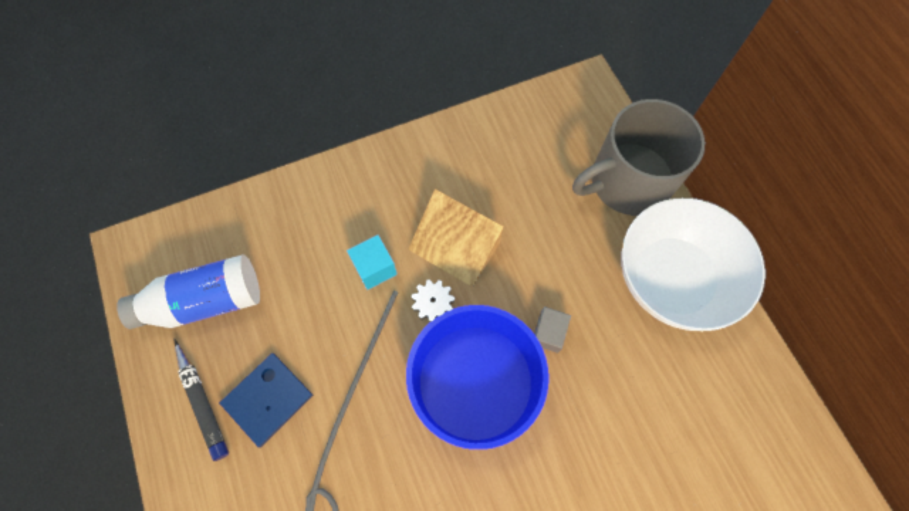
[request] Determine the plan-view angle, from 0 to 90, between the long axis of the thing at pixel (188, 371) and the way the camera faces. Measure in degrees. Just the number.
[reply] 30
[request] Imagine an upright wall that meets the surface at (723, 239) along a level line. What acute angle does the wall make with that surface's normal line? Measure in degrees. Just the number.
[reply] 56
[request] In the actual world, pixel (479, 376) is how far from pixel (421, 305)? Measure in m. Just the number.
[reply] 0.085
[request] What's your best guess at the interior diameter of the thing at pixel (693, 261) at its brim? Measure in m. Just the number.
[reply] 0.123
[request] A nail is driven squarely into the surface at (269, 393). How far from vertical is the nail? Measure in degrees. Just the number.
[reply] 0
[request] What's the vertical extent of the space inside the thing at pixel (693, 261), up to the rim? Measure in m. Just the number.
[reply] 0.039
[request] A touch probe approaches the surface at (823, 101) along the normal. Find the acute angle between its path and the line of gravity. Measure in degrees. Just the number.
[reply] 90
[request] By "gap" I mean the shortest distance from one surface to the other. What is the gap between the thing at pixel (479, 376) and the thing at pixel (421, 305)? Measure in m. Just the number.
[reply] 0.008
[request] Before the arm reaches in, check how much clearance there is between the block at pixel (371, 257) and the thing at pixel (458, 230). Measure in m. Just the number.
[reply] 0.021
